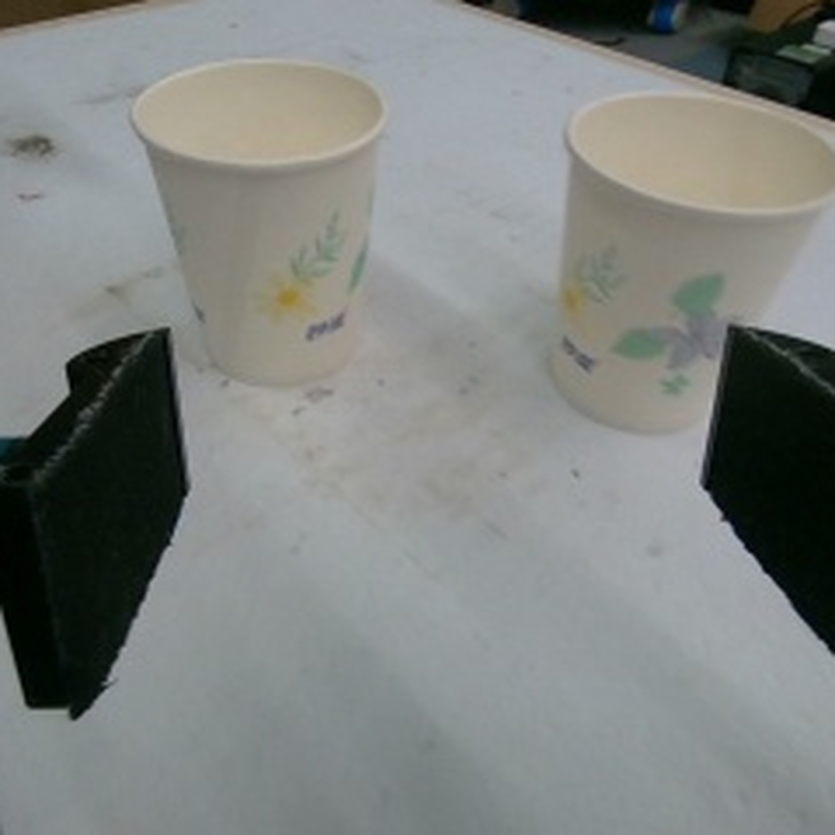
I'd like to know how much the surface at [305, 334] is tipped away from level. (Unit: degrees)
83 degrees.
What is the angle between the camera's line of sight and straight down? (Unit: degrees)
47 degrees.
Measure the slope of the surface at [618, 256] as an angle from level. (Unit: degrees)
83 degrees.
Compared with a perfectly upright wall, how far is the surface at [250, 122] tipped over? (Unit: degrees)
19 degrees.
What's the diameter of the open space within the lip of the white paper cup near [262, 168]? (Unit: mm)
64 millimetres.
